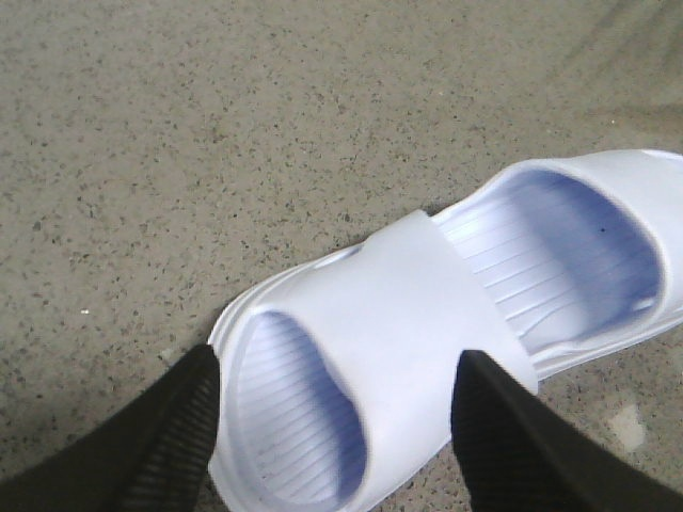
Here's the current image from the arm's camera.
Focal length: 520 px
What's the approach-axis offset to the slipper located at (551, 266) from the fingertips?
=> 14.0 cm
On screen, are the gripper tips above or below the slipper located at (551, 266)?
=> below
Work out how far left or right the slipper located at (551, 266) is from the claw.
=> right: 10.6 cm
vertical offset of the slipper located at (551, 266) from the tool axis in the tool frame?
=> down: 3.4 cm
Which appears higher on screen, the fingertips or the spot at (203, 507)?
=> the fingertips
